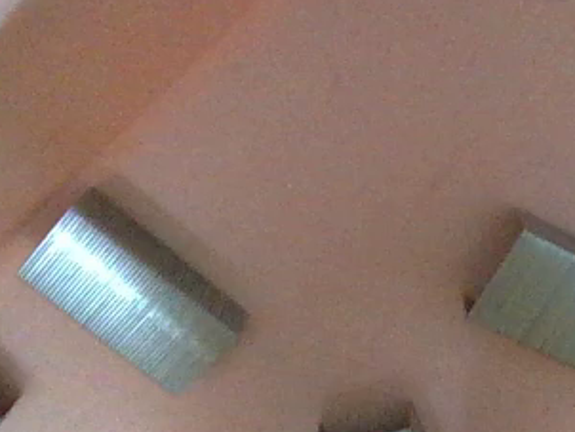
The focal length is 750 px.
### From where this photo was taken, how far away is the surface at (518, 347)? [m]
0.089 m or so.

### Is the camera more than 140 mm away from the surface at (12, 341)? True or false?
false

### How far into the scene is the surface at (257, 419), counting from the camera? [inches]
3.9 in from the camera.

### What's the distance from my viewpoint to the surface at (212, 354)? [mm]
Its depth is about 89 mm.

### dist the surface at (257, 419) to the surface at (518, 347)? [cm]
Roughly 3.5 cm.

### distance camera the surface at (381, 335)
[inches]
The surface at (381, 335) sits about 3.6 in away.

